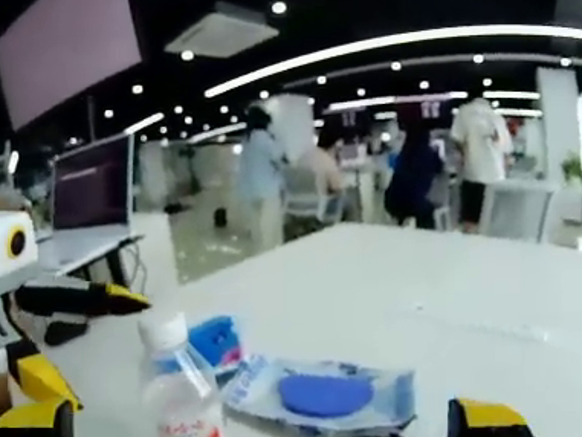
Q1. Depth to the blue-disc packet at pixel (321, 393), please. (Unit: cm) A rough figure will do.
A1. around 32 centimetres

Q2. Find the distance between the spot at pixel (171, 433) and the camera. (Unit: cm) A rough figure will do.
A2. around 17 centimetres

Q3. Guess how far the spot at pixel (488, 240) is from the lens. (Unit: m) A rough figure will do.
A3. around 0.90 metres

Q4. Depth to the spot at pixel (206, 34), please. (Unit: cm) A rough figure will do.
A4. around 286 centimetres

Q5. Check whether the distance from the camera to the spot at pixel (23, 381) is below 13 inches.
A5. yes

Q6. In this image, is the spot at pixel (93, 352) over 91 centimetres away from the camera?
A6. no

